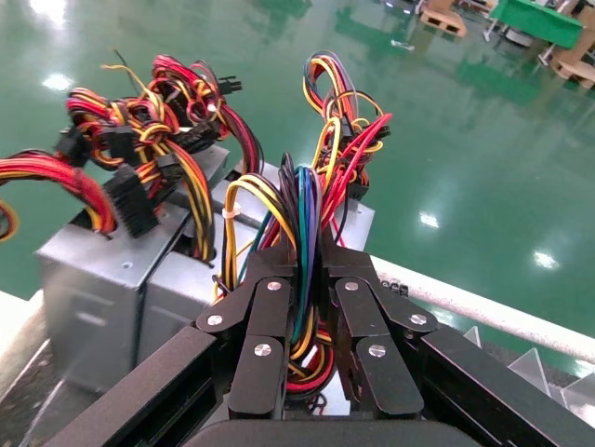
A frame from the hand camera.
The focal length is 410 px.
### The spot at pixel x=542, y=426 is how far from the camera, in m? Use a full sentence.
Along the camera's viewing axis, the spot at pixel x=542, y=426 is 0.072 m out.

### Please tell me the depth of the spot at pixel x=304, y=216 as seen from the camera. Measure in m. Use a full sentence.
The depth at the spot at pixel x=304, y=216 is 0.137 m.

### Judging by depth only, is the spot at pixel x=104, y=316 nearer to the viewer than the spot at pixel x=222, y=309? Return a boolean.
false

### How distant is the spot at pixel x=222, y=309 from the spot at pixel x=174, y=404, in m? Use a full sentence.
The segment joining the spot at pixel x=174, y=404 and the spot at pixel x=222, y=309 has a length of 0.027 m.

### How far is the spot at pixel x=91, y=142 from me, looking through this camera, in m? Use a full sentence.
From where the picture was taken, the spot at pixel x=91, y=142 is about 0.265 m away.

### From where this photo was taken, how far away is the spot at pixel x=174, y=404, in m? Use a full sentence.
The camera is separated from the spot at pixel x=174, y=404 by 0.084 m.

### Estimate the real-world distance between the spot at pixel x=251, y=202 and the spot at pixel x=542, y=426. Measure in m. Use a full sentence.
The vector from the spot at pixel x=251, y=202 to the spot at pixel x=542, y=426 has a length of 0.282 m.

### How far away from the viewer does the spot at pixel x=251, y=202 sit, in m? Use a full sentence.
The estimated depth of the spot at pixel x=251, y=202 from the camera is 0.337 m.

